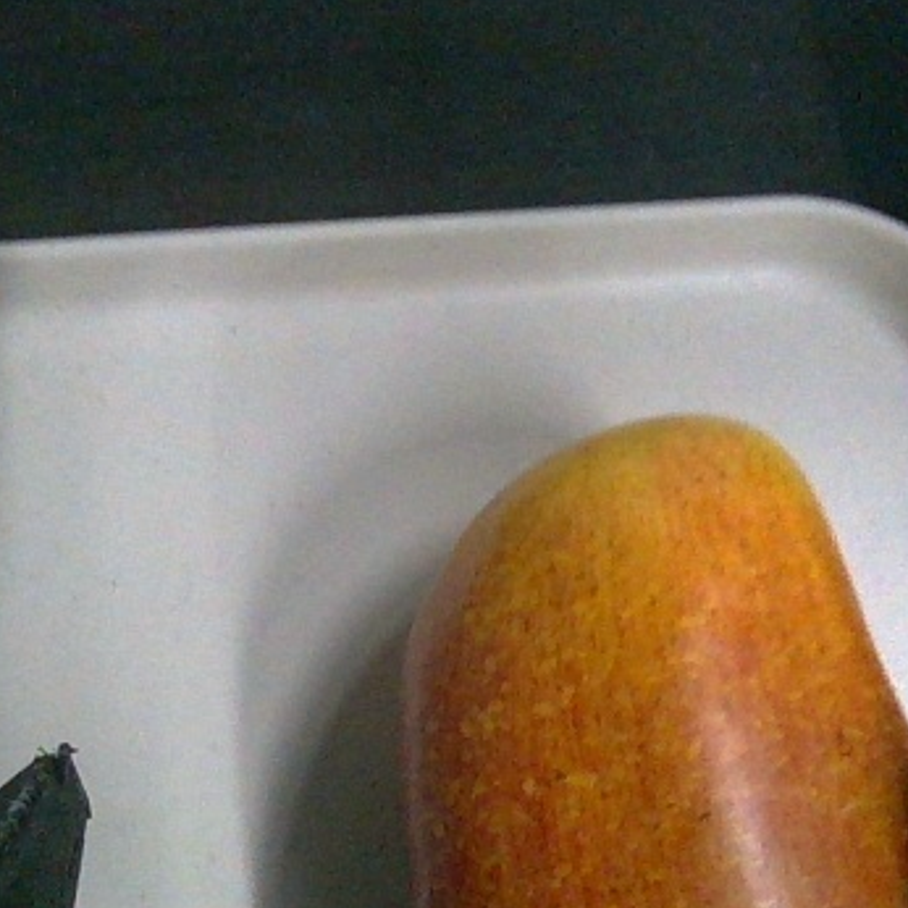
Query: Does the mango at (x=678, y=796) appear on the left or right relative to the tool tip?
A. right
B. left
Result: A
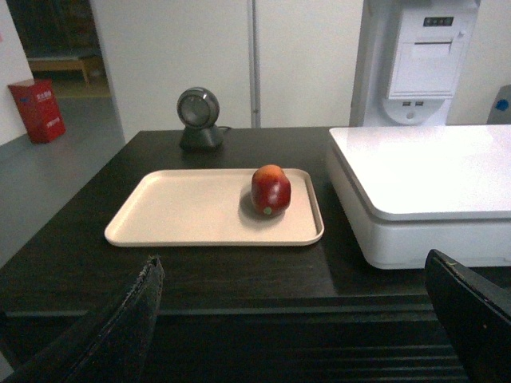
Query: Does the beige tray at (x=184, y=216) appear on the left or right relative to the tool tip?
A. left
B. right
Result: A
